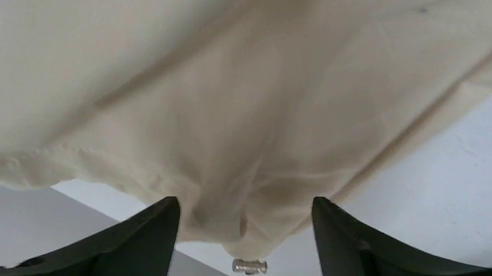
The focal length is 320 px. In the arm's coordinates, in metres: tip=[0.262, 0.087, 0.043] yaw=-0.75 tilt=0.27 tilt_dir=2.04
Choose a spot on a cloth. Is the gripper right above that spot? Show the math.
Cloth: pixel (245, 95)
Going straight down, the gripper lands at: (257, 171)
Offset right in the picture ≈ -0.007 m
Offset up in the picture ≈ 0.041 m
Picture right, in the arm's axes = (cos(yaw), sin(yaw)) = (cos(-0.75), sin(-0.75)) = (0.732, -0.682)
Picture up, in the arm's axes = (-sin(yaw), cos(yaw)) = (0.682, 0.732)
Move = offset right × picture right + offset up × picture up = -0.007 × (0.732, -0.682) + 0.041 × (0.682, 0.732) = (0.023, 0.035) m
Target = tip + move = (0.262, 0.087) + (0.023, 0.035) = (0.285, 0.122) m
Distance to move = √(0.023² + 0.035²) = 0.042 m
Lined up (within 0.02 m)? 0.042 ≥ 0.02, so no
